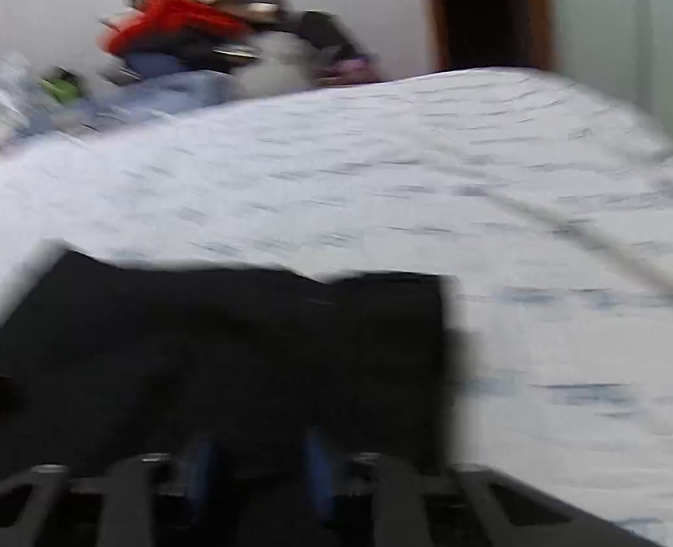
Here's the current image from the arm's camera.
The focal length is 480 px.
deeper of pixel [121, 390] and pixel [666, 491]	pixel [121, 390]
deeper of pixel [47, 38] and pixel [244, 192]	pixel [47, 38]
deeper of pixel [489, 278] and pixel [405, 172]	pixel [405, 172]
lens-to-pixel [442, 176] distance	347 mm
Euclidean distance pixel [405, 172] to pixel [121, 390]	271 mm
